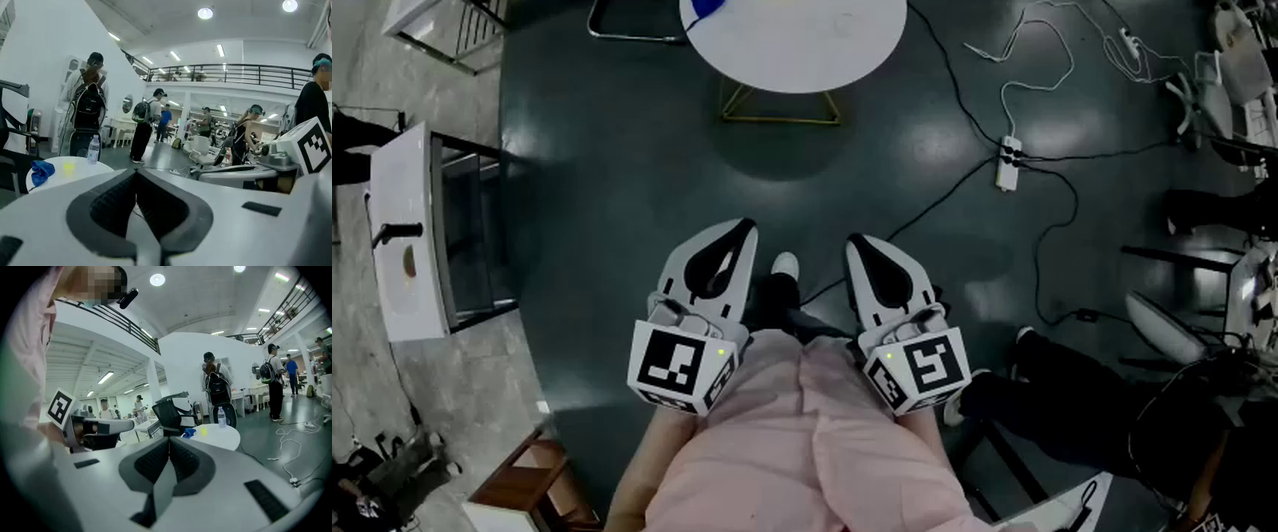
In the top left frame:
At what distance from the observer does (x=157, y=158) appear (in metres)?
3.21

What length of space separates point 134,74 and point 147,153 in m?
2.42

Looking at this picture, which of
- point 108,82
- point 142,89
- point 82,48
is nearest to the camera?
point 82,48

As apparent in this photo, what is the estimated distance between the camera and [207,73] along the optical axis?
5234mm

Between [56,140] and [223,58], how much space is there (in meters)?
8.67

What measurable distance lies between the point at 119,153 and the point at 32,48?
293.6 cm

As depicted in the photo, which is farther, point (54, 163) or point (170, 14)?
point (170, 14)

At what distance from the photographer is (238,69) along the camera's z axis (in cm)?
465.2

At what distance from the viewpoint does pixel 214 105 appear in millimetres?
5965

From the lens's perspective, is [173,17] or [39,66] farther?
[173,17]

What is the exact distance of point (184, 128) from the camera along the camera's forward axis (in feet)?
16.89

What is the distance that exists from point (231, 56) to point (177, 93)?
14.376 ft

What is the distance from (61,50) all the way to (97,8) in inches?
193.53

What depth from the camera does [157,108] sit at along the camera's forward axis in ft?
8.25

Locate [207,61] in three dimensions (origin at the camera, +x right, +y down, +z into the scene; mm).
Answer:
(2816, -4325, 6883)

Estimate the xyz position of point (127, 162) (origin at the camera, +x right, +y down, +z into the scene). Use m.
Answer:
(-0.787, 0.643, 2.451)

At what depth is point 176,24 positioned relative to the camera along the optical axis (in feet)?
15.55

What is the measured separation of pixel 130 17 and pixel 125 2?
100.8 cm

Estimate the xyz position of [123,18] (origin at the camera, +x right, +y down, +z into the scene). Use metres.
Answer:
(-1.863, -5.848, 4.181)

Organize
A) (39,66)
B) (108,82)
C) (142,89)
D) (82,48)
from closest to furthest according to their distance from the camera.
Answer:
(39,66)
(82,48)
(108,82)
(142,89)

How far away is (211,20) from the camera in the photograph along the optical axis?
4.00 m

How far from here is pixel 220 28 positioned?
14.125 feet

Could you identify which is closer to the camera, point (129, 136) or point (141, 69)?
point (129, 136)
